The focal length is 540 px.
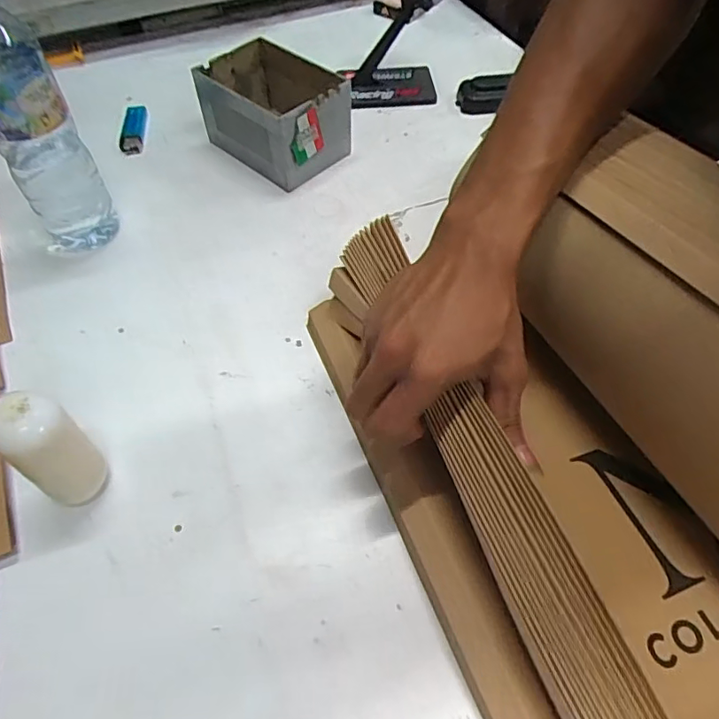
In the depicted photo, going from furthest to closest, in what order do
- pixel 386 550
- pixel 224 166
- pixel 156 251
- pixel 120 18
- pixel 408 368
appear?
1. pixel 120 18
2. pixel 224 166
3. pixel 156 251
4. pixel 386 550
5. pixel 408 368

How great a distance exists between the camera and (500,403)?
331 mm

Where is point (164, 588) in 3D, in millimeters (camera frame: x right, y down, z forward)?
(-124, 145, 345)

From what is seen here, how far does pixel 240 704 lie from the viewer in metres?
0.308

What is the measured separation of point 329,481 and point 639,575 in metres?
0.205

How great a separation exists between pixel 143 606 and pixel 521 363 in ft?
0.907

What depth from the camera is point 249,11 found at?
0.787m

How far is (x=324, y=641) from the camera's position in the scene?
328 millimetres

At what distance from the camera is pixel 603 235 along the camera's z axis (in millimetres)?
322

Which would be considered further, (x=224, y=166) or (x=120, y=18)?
(x=120, y=18)

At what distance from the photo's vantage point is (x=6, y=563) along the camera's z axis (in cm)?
35.3

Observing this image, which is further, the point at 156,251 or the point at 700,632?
the point at 156,251

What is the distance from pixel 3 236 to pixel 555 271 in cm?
51.0

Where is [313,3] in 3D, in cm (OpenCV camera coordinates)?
(-7.0, -53.3, 81.6)

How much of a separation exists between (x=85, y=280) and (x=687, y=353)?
0.480 metres

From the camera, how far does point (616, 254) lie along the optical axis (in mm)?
316

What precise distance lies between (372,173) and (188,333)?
273 mm

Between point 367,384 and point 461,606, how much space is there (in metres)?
0.141

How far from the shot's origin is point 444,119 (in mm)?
650

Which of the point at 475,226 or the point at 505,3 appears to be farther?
the point at 505,3

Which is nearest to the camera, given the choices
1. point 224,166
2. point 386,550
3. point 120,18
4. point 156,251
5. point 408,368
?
point 408,368

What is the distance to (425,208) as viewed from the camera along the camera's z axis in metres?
0.558

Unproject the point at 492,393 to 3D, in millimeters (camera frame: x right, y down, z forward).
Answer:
(81, 21, 332)
